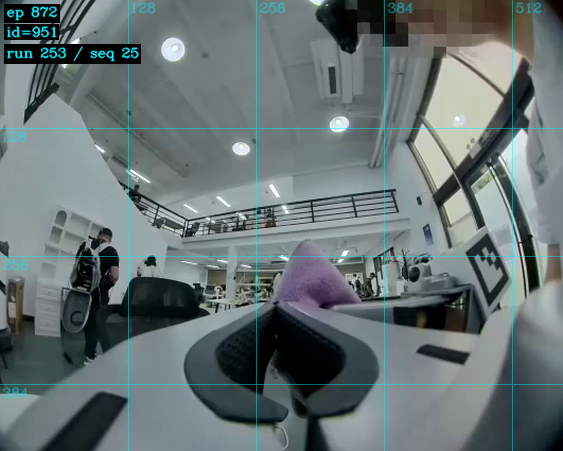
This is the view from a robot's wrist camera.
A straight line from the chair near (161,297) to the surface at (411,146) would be 4.9 m long.
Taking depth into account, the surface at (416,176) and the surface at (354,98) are 2.4 m apart.
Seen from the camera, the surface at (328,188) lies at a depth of 4.6 m.
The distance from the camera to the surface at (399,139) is 3.2 m.
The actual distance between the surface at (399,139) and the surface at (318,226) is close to 3.0 m.
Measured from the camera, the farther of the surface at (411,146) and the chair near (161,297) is the surface at (411,146).
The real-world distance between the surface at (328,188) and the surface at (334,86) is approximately 2.8 m.
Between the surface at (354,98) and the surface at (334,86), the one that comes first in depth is the surface at (334,86).
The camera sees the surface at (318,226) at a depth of 4.0 m.
